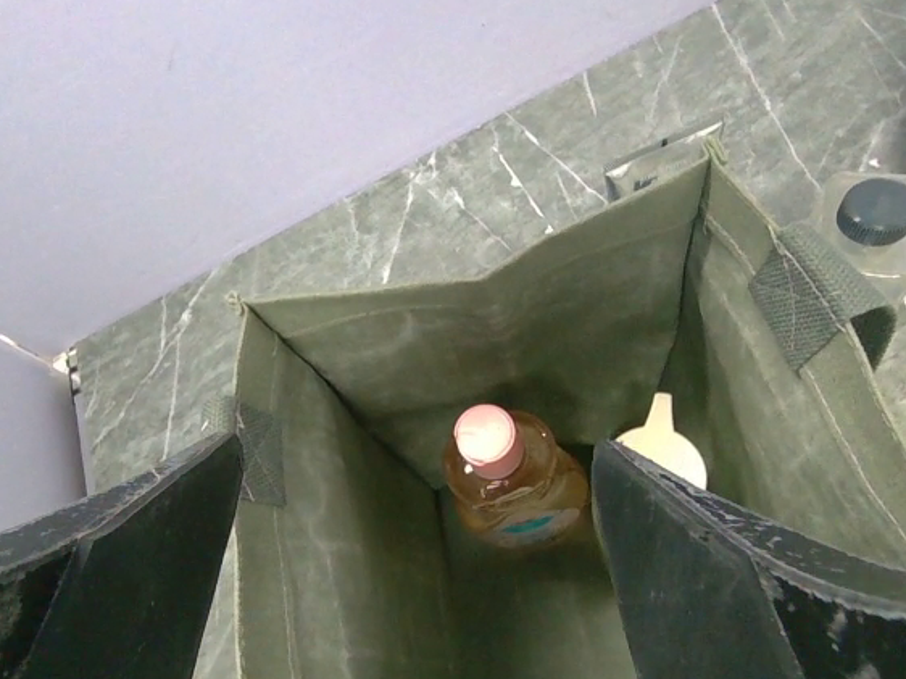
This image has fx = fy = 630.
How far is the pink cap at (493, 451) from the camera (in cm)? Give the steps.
Actual size ≈ 4.0 cm
Edge pixels: (472, 409), (506, 477)
Apparent size = √((506 - 472)² + (477 - 409)²) = 76 px
Depth = focal length · actual size / apparent size = 630 · 4.0 / 76 = 33.2 cm
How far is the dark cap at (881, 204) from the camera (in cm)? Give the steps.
Actual size ≈ 3.7 cm
Edge pixels: (862, 243), (894, 180)
Apparent size = √((894 - 862)² + (243 - 180)²) = 71 px
Depth = focal length · actual size / apparent size = 630 · 3.7 / 71 = 32.8 cm
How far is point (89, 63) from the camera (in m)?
0.475
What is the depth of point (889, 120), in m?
0.545
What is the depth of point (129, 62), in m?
0.485
